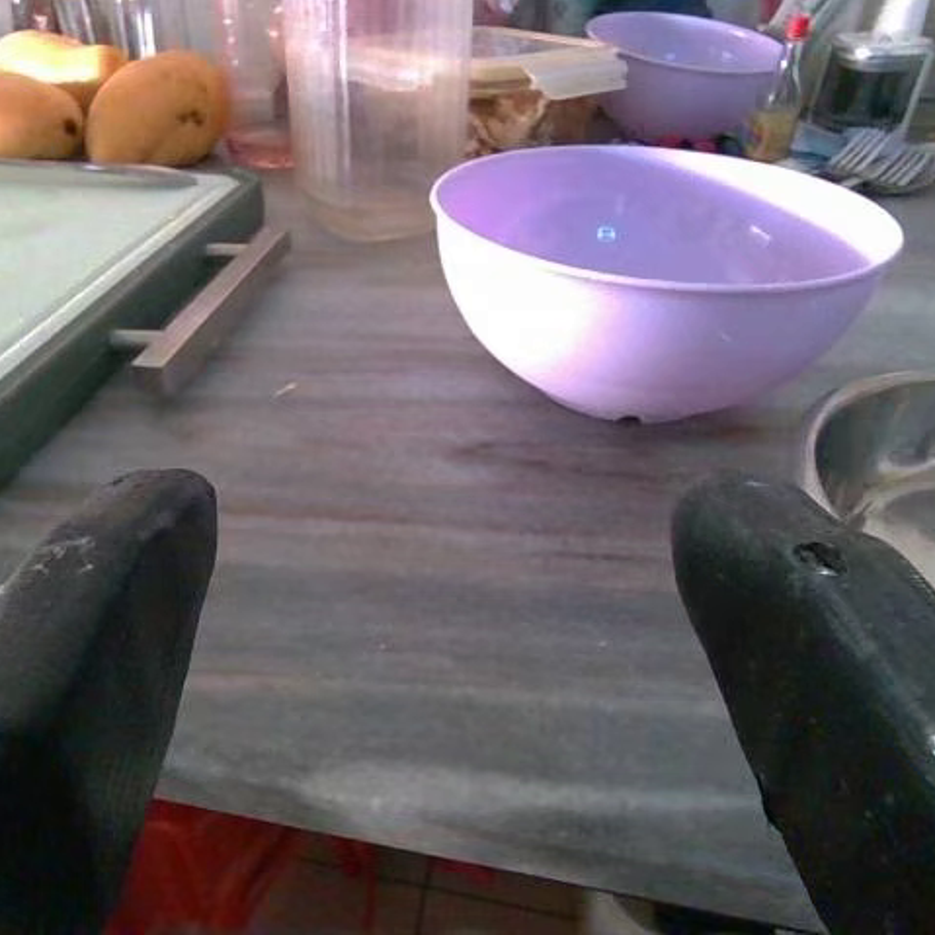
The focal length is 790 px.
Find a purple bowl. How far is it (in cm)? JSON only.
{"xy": [625, 252], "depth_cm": 29.3}
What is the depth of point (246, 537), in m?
0.207
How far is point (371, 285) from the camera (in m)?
0.342
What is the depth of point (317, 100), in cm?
35.9
